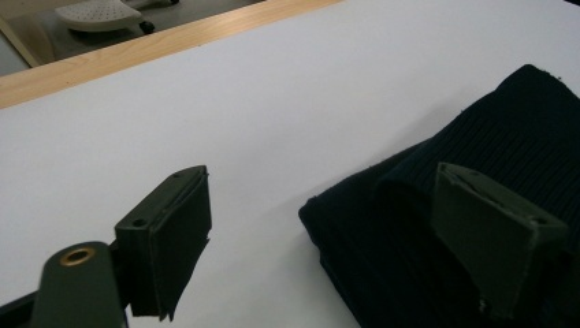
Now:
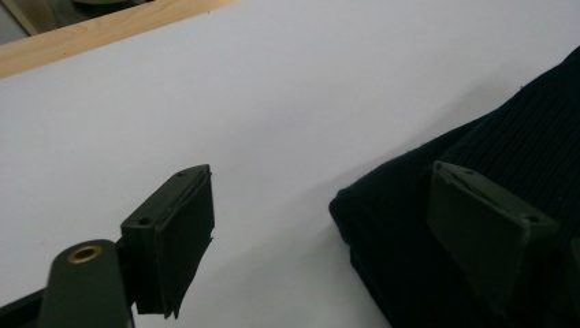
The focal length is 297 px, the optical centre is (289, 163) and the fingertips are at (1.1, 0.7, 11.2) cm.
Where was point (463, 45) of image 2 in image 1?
[424, 73]
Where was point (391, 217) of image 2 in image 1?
[353, 221]
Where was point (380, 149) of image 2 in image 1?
[349, 164]
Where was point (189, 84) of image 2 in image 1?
[181, 109]
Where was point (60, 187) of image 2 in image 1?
[63, 203]
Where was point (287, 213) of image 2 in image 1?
[267, 222]
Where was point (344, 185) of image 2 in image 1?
[312, 195]
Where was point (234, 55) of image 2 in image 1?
[222, 83]
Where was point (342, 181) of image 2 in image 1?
[315, 192]
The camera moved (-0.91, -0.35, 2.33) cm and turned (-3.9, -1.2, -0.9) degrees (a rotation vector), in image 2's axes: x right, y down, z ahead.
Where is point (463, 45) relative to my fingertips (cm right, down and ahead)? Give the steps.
Same point in image 1: (424, 73)
Lens distortion: small
With the camera's turn undone = (424, 73) rotated by (3.9, 1.2, 0.9) degrees = (436, 52)
Disparity in x = 436 - 463 = -27 px
Pixels from centre = 436 - 289 = 147 px
Depth = (focal length * move right - pixels from centre * move ahead) / disparity = (297 * (-0.91) - 147 * 2.33) / (-27) = (-270.27 - 342.51) / (-27) = -612.78 / (-27) = 22.7 cm
Right of the camera = (x - centre x) * depth / focal length = (463 - 289) * 22.7 / 297 = 13.3 cm
Down from the camera = (y - centre y) * depth / focal length = (45 - 163) * 22.7 / 297 = -9.0 cm
Offset = (right, down, depth) - fingertips = (13.3, -9.0, 22.7) - (1.1, 0.7, 11.2) = (12.2, -9.7, 11.5) cm
Would closing now pinch that exact spot? no
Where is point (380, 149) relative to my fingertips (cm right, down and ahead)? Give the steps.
Same point in image 1: (349, 164)
Lens distortion: small
With the camera's turn undone = (349, 164) rotated by (3.9, 1.2, 0.9) degrees = (356, 145)
Disparity in x = 356 - 380 = -24 px
Pixels from centre = 356 - 289 = 67 px
Depth = (focal length * move right - pixels from centre * move ahead) / disparity = (297 * (-0.91) - 67 * 2.33) / (-24) = (-270.27 - 156.11) / (-24) = -426.38 / (-24) = 17.8 cm
Right of the camera = (x - centre x) * depth / focal length = (380 - 289) * 17.8 / 297 = 5.5 cm
Down from the camera = (y - centre y) * depth / focal length = (149 - 163) * 17.8 / 297 = -0.8 cm
Offset = (right, down, depth) - fingertips = (5.5, -0.8, 17.8) - (1.1, 0.7, 11.2) = (4.4, -1.5, 6.6) cm
Would closing now pinch that exact spot? no
